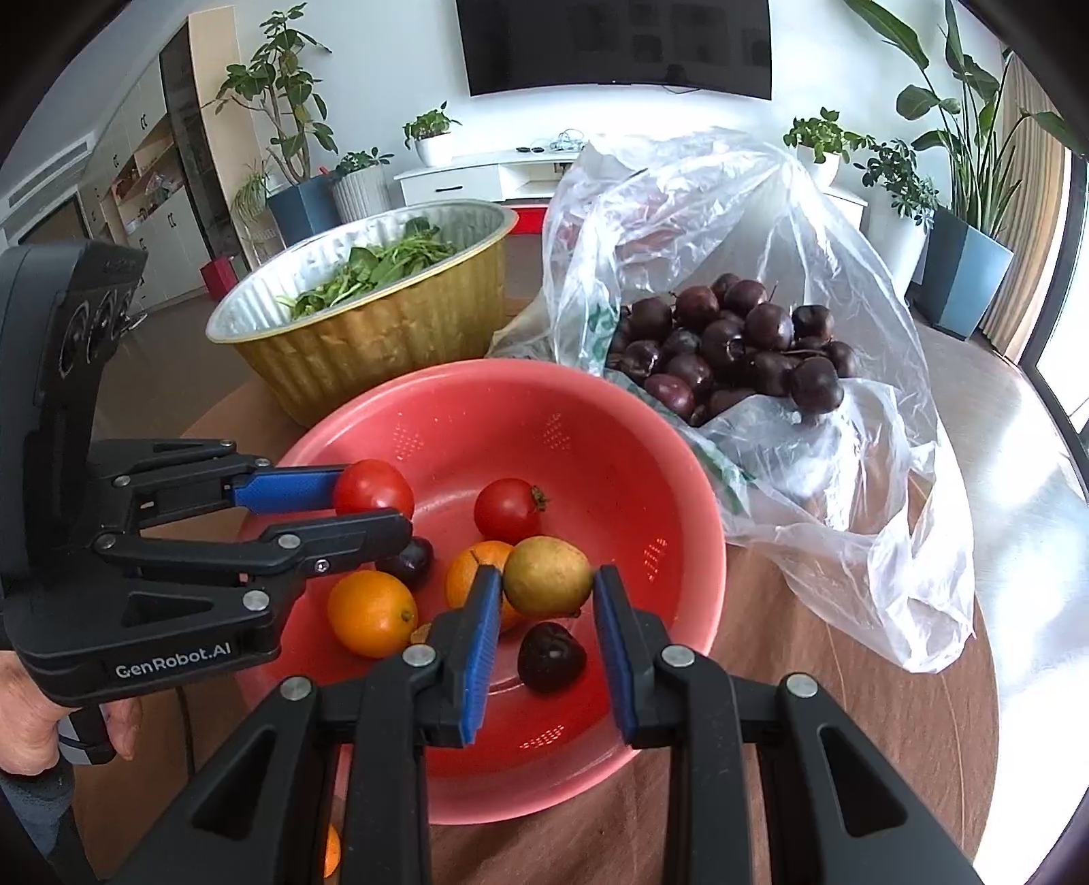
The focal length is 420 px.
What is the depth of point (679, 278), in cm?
23.1
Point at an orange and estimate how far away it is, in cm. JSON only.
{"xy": [372, 610], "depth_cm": 14.8}
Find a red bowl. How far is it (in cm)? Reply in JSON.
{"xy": [625, 487], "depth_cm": 17.4}
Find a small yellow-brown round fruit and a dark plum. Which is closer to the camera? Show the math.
Small yellow-brown round fruit: at (546, 576), depth ≈ 11.8 cm
Dark plum: at (769, 330), depth ≈ 19.6 cm
Depths: 11.8 < 19.6
Closer to the camera: small yellow-brown round fruit
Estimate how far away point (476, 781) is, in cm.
9.1
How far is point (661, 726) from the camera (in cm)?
6.5
